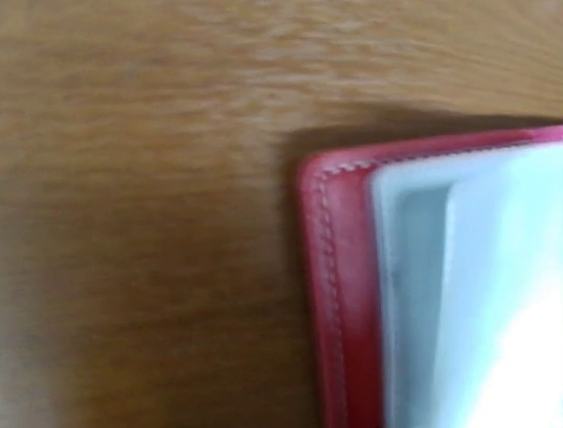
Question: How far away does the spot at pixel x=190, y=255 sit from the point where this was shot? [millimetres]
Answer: 82

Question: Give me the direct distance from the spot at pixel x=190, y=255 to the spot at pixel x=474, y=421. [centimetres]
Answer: 8.5

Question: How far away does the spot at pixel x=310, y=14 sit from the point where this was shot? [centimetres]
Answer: 8.1

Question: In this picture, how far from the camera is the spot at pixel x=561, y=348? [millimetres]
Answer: 103

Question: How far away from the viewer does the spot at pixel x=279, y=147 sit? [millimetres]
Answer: 83

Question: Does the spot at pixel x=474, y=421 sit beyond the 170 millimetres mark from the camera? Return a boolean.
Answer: False

